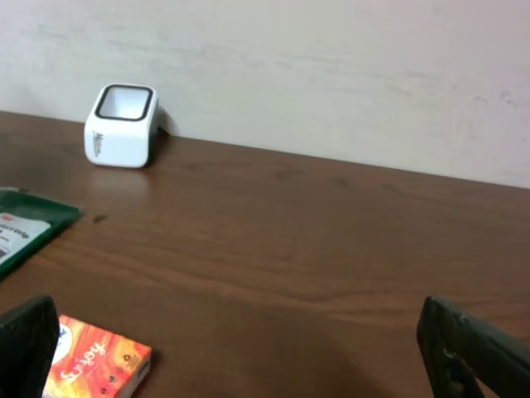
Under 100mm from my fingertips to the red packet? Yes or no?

No.

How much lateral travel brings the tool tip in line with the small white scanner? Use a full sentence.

Measured sideways from the fingers, the position of the small white scanner is 155mm to the left.

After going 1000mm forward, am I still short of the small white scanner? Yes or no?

No.

